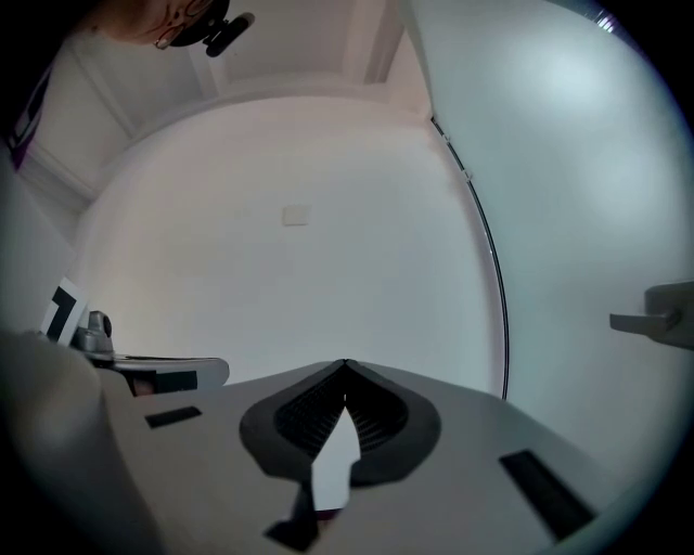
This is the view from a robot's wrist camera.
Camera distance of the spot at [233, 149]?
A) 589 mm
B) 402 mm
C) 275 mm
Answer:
A
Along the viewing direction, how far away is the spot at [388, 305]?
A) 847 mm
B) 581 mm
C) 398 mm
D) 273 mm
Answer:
B
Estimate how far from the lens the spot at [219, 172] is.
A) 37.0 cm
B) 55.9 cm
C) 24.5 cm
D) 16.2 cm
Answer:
B
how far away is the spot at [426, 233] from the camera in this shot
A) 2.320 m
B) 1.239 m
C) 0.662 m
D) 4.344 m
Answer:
C
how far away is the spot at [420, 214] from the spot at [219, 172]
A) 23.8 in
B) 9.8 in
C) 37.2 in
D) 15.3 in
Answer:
C
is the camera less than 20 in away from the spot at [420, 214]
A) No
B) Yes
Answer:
A
